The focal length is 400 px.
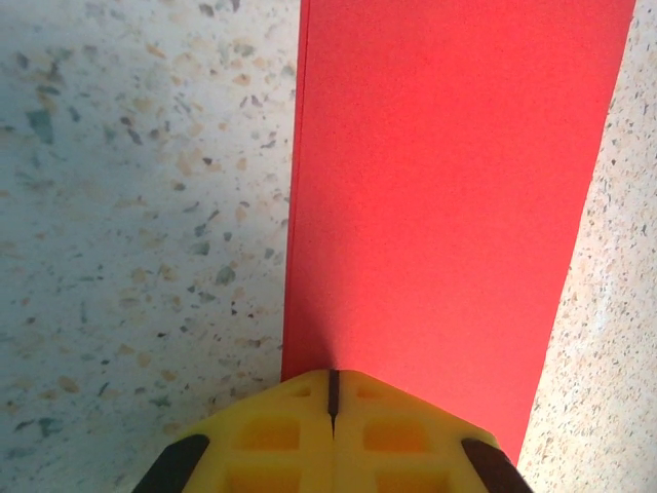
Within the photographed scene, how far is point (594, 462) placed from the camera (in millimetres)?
214

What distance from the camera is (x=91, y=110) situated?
56mm

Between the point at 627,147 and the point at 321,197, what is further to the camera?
the point at 627,147

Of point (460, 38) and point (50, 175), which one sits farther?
point (460, 38)

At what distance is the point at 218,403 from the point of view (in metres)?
0.080

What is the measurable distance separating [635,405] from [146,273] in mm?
274

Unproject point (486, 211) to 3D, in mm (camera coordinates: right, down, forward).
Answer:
(42, -9, 107)

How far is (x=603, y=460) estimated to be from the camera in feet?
0.722

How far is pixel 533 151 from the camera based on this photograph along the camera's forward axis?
0.366 ft

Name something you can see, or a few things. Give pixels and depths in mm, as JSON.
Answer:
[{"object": "paper", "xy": [442, 185], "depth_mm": 96}]

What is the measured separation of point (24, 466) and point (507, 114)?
123 millimetres

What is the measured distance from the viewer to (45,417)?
0.064 m

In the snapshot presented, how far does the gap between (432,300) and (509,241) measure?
32 millimetres

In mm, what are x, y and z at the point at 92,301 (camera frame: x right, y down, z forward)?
(-37, 9, 63)

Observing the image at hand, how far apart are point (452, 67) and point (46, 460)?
0.108 meters

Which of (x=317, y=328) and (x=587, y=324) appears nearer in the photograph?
(x=317, y=328)

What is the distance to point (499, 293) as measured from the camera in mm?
121

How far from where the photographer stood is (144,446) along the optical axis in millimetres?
74
